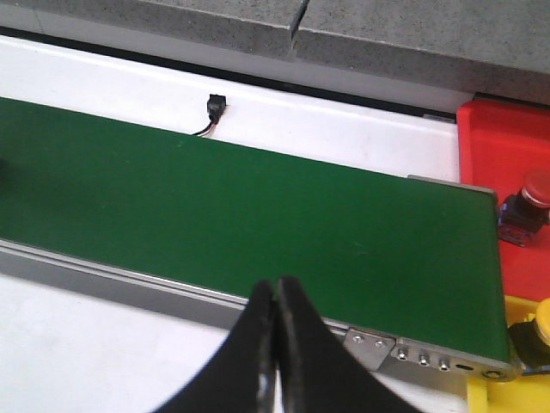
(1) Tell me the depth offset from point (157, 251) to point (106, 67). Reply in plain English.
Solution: The additional distance from the camera to point (106, 67), beyond point (157, 251), is 0.228 metres.
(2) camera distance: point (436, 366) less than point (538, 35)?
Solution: Yes.
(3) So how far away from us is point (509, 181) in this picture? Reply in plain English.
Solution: Point (509, 181) is at a depth of 0.457 metres.
